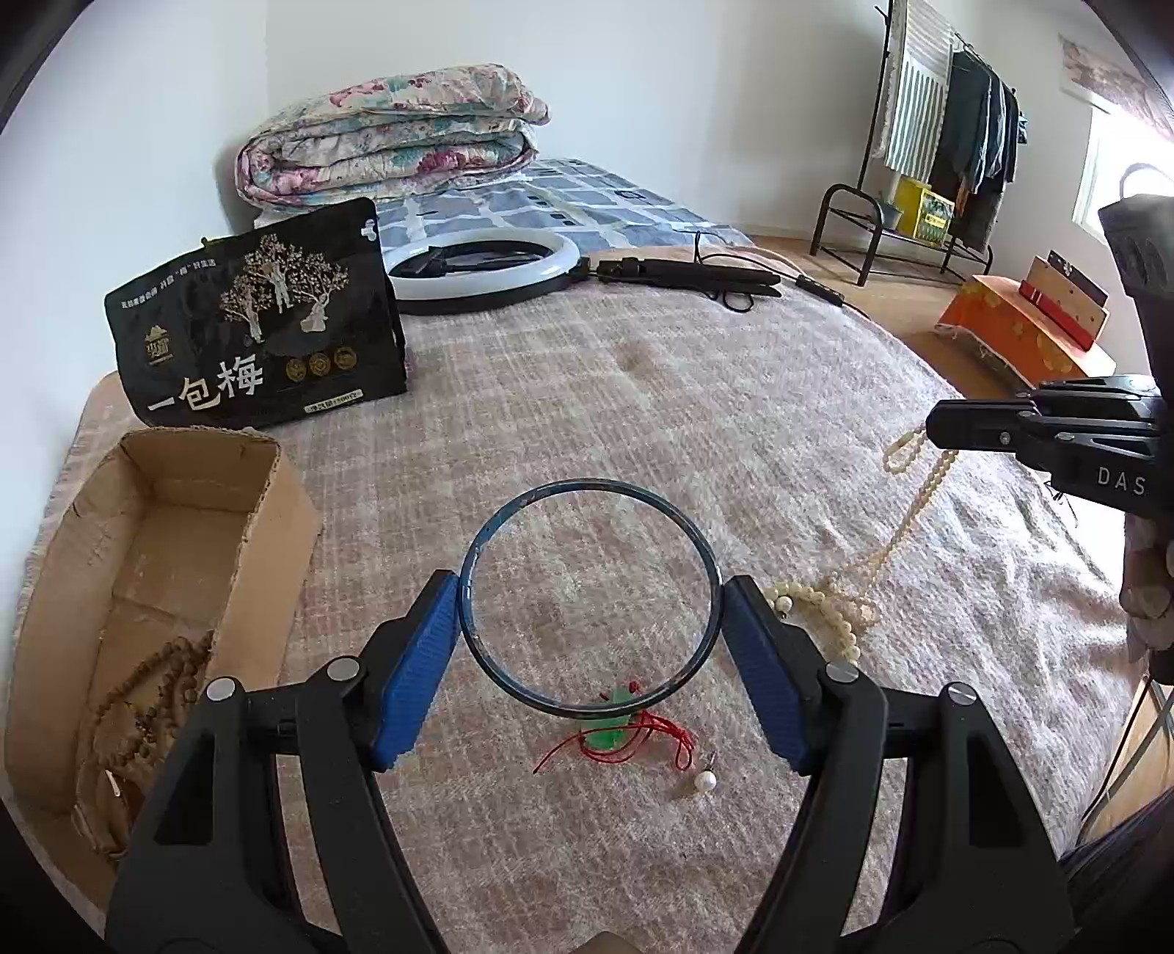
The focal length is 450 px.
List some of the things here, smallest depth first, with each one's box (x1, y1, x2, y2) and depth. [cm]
- pearl earring: [693, 754, 718, 794], 14.5 cm
- black snack bag: [105, 198, 406, 428], 24.8 cm
- white ring light: [384, 227, 580, 301], 45.2 cm
- folded floral quilt: [236, 65, 549, 210], 75.2 cm
- yellow box: [894, 176, 954, 245], 143.7 cm

